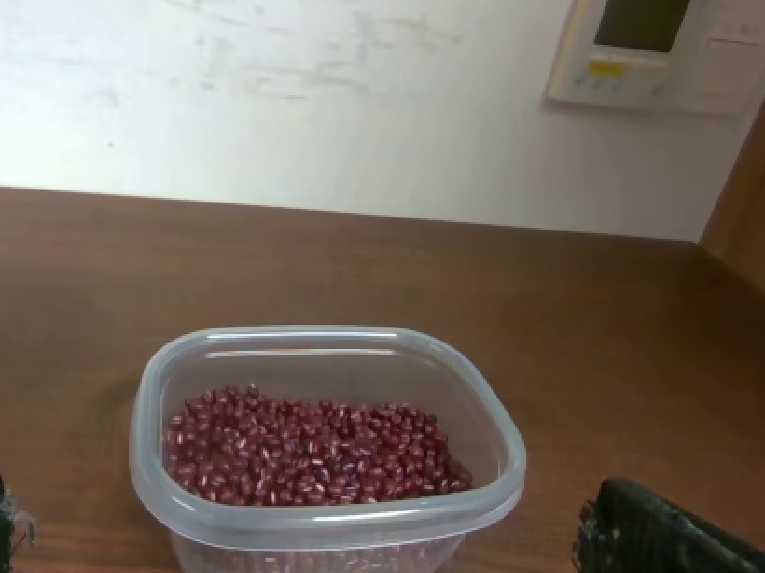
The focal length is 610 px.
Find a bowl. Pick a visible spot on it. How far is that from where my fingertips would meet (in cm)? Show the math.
Where the fingertips would meet: at (303, 503), depth ≈ 9.5 cm
Bowl: at (258, 551), depth ≈ 21.2 cm
Forward = object depth - fingertip depth = 21.2 - 9.5 = 11.7 cm
Right of the fingertips ≈ -1.6 cm
Down from the fingertips ≈ 6.0 cm
Straight-line distance = √(forward² + right² + down²) = √(11.7² + (-1.6)² + 6.0²) = 13.2 cm
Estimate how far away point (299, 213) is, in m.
0.625
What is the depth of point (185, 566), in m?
0.256
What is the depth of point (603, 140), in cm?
63.5
